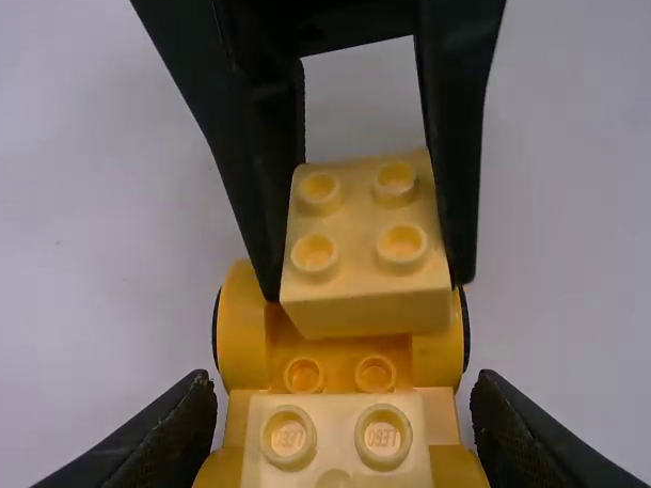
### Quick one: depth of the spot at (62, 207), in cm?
Approx. 16.9 cm

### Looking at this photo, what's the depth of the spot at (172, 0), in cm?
Approx. 7.1 cm

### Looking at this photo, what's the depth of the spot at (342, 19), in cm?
Approx. 11.7 cm

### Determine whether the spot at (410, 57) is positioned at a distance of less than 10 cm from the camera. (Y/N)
N

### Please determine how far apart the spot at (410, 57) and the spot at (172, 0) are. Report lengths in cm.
Approx. 15.7 cm

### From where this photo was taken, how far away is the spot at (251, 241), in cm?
Approx. 8.3 cm

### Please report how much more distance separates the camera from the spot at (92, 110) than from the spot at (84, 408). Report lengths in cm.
Approx. 8.6 cm

